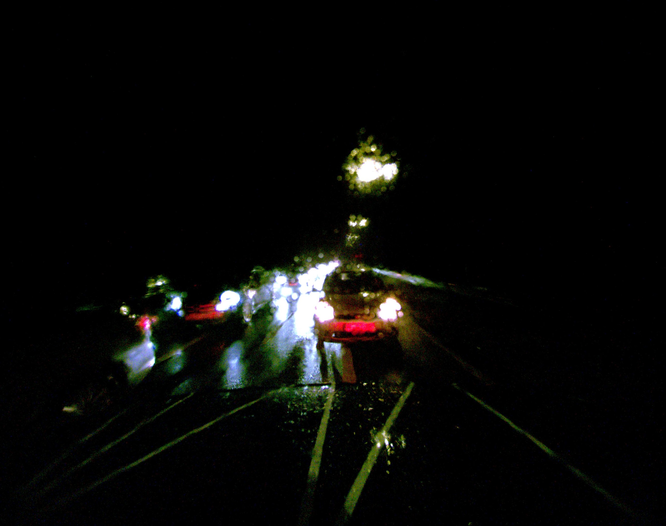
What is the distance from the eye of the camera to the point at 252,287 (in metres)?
7.11

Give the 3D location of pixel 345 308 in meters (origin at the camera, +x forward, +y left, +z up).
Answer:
(4.31, -0.21, -0.80)

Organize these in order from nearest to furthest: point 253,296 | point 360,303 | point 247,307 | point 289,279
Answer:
1. point 360,303
2. point 247,307
3. point 253,296
4. point 289,279

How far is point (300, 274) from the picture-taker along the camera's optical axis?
44.8 ft

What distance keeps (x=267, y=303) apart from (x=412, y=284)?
23.3ft

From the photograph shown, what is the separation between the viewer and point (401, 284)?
528 inches

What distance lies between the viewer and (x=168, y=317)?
17.7 feet

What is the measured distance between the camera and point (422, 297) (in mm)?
9408

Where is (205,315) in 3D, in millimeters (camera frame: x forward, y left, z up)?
(5618, 3083, -1204)

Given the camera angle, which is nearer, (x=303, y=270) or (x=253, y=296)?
(x=253, y=296)

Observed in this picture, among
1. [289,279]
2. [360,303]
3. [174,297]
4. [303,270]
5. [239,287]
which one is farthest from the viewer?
[303,270]

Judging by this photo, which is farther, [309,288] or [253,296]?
[309,288]

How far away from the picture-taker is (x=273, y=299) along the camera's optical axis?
29.8ft

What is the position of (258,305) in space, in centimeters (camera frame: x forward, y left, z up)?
(742, 239, -125)

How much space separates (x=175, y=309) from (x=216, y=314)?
0.89 m

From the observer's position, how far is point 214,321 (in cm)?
561

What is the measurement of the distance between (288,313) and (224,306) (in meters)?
2.69

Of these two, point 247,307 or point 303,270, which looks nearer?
point 247,307

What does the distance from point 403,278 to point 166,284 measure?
1050 centimetres

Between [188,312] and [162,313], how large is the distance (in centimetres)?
55

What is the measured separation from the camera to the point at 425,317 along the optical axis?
264 inches

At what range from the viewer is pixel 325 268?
1252 inches

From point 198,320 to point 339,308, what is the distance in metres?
3.58
